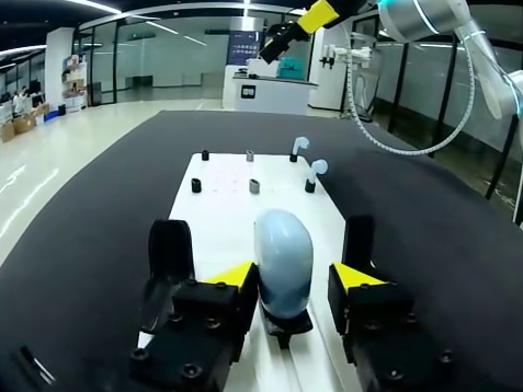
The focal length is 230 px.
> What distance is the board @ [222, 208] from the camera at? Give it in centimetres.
Around 23 cm.
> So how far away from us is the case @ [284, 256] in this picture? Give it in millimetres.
I'd estimate 93 mm.
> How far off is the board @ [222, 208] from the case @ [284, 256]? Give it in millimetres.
About 143 mm apart.
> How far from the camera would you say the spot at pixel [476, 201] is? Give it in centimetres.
Depth: 25 cm.
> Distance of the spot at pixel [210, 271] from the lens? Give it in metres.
It's 0.16 m away.
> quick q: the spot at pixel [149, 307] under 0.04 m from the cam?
nope
